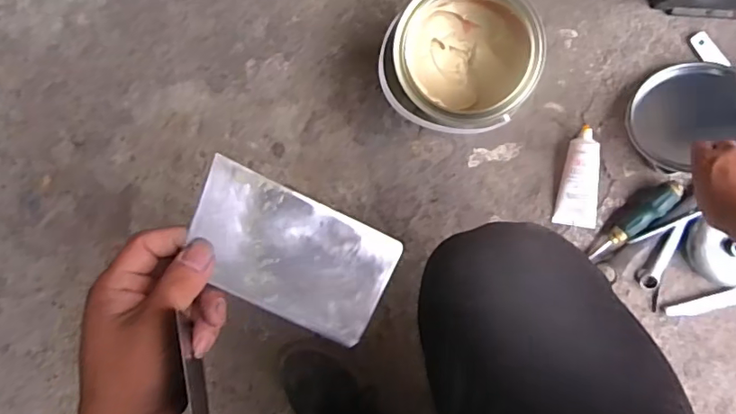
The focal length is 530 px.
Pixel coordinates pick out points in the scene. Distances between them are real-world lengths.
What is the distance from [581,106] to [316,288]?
478 millimetres

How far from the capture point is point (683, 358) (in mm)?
671

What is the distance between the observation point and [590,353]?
1.228 feet

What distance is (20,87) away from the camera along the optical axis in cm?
84.9

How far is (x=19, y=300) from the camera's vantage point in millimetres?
877

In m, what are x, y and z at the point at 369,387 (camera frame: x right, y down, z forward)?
(0.004, 0.239, 0.728)

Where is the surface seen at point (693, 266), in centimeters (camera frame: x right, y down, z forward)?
(41.2, 7.5, 65.7)

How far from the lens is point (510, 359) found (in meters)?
0.398

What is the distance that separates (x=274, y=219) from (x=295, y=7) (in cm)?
49.5

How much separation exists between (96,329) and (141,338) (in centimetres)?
2.8

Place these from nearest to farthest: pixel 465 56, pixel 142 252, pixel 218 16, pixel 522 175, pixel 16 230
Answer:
pixel 142 252
pixel 465 56
pixel 522 175
pixel 218 16
pixel 16 230

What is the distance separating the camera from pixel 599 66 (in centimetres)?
66.4

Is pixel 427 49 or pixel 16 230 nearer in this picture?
pixel 427 49

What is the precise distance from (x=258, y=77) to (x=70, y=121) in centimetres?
30.0

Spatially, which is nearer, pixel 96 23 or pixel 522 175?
pixel 522 175

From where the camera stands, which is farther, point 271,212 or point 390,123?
point 390,123

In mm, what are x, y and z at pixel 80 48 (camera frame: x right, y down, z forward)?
(-434, -243, 816)

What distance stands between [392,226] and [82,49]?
0.542 metres

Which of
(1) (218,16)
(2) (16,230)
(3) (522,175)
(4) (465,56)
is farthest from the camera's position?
(2) (16,230)

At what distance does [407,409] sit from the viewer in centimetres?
72.0

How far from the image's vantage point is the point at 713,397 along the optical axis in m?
0.662

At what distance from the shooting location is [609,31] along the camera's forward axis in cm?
65.7

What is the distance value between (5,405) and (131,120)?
509 millimetres
